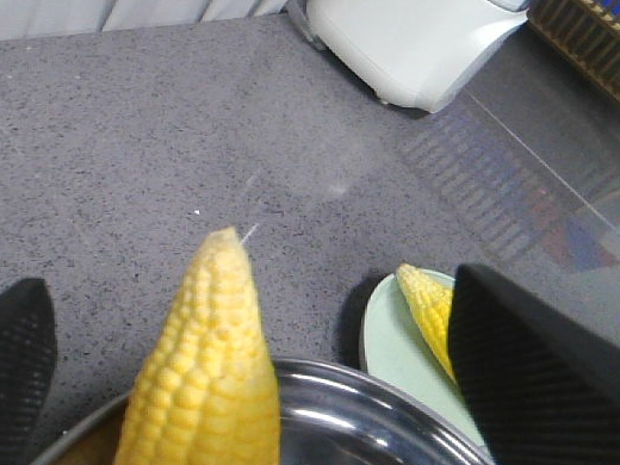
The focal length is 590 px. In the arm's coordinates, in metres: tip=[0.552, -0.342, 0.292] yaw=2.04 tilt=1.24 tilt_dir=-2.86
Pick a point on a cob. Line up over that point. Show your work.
Cob: pixel (205, 404)
Going straight down, the gripper lands at: (188, 373)
Error right in the picture ≈ 0.005 m
Error up in the picture ≈ -0.005 m
Picture right, in the arm's axes = (cos(yaw), sin(yaw)) = (cos(2.04), sin(2.04)) = (-0.452, 0.892)
Picture up, in the arm's axes = (-sin(yaw), cos(yaw)) = (-0.892, -0.452)
Move = error right × picture right + error up × picture up = 0.005 × (-0.452, 0.892) + (-0.005) × (-0.892, -0.452) = (0.002, 0.007) m
New position = tip + move = (0.552, -0.342) + (0.002, 0.007) = (0.554, -0.335) m
Distance to move = √(0.002² + 0.007²) = 0.007 m
Lined up already (within 0.02 m)? 0.007 < 0.02, so yes
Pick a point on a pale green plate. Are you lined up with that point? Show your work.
Pale green plate: pixel (396, 354)
Going straight down, the gripper lands at: (188, 373)
Error right in the picture ≈ 0.227 m
Error up in the picture ≈ 0.141 m
Picture right, in the arm's axes = (cos(yaw), sin(yaw)) = (cos(2.04), sin(2.04)) = (-0.452, 0.892)
Picture up, in the arm's axes = (-sin(yaw), cos(yaw)) = (-0.892, -0.452)
Move = error right × picture right + error up × picture up = 0.227 × (-0.452, 0.892) + 0.141 × (-0.892, -0.452) = (-0.228, 0.139) m
New position = tip + move = (0.552, -0.342) + (-0.228, 0.139) = (0.324, -0.203) m
Distance to move = √((-0.228)² + 0.139²) = 0.267 m
Lined up (within 0.02 m)? 0.267 ≥ 0.02, so no
